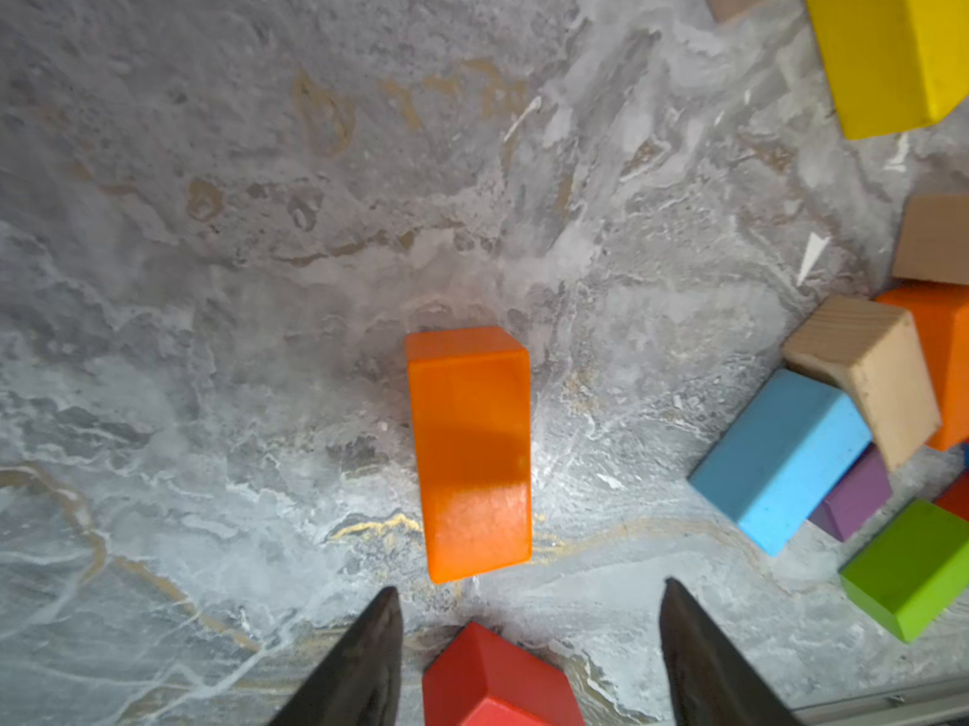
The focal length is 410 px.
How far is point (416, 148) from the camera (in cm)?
10.6
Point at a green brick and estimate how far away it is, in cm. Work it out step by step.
Location: (926, 558)
Opposite edges: (868, 614), (963, 520)
Size in the image = √((963 − 868)² + (614 − 520)²) = 134 px
Actual size ≈ 6.4 cm
Depth = focal length × actual size ÷ size in the image = 410 × 6.4 ÷ 134 = 19.6 cm
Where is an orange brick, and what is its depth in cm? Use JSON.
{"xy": [963, 316], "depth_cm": 14.6}
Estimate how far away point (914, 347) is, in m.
0.14
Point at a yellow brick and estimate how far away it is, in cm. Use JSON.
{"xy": [909, 41], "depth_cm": 11.4}
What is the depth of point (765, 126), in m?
0.14
